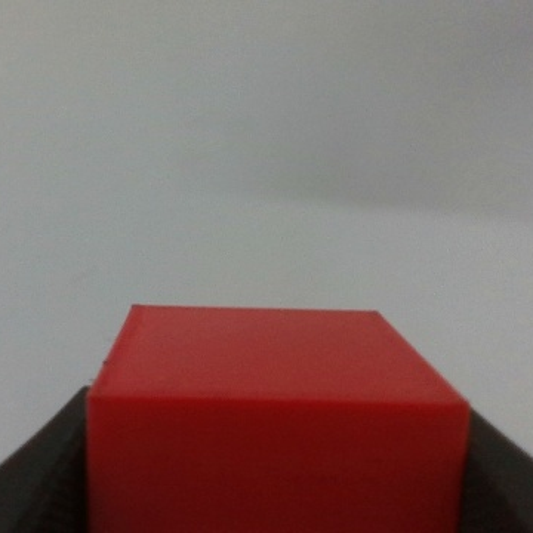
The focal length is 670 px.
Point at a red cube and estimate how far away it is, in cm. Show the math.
Position in the image: (277, 421)
Edge pixels: (88, 418), (468, 418)
Span in the image = 468 - 88 = 380 px
Real span ≈ 5.7 cm
Distance = focal length × real span / span in the image = 670 × 5.7 / 380 = 10.1 cm
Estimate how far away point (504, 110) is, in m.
0.216
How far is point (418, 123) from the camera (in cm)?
21.6
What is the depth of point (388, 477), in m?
0.101
